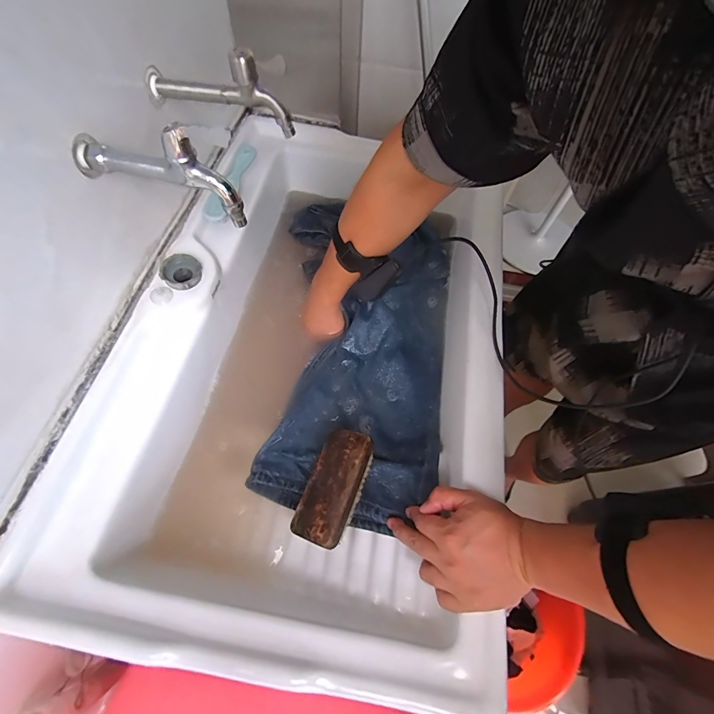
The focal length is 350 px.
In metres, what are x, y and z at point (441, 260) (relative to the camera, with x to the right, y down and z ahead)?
(0.160, -0.183, 0.665)

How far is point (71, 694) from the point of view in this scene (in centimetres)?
44.9

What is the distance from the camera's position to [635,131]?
0.231 metres

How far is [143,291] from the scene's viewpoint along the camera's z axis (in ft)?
1.545

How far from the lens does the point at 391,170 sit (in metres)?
0.393

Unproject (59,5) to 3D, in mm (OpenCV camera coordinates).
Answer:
(-290, -344, 343)

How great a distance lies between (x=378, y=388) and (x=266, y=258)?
0.338 meters

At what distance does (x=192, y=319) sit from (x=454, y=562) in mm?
430

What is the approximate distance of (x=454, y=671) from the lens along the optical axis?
0.332 metres

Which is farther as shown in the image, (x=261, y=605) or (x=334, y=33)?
(x=334, y=33)

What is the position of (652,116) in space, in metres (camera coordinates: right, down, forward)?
(0.188, -0.153, 0.224)

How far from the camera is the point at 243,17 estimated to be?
886 mm

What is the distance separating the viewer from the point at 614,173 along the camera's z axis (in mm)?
253

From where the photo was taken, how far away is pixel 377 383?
1.822 ft

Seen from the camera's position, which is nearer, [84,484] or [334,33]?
[84,484]

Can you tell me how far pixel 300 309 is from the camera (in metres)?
0.627

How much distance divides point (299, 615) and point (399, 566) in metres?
0.124

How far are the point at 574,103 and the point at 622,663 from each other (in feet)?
4.586

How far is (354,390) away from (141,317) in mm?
309

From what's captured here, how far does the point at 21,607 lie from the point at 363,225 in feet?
1.702

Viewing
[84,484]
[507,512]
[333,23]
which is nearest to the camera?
[507,512]

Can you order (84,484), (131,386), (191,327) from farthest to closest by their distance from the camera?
(191,327)
(131,386)
(84,484)

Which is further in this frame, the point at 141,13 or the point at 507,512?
the point at 141,13
